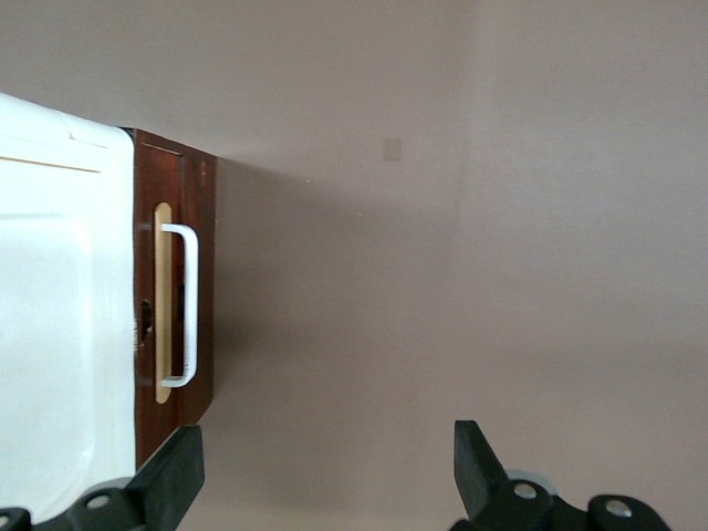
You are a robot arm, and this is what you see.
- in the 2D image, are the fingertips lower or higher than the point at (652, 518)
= higher
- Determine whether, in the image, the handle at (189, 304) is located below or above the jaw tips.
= above
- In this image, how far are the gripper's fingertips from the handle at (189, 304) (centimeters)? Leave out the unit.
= 31.5
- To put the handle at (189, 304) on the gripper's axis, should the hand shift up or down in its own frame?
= down
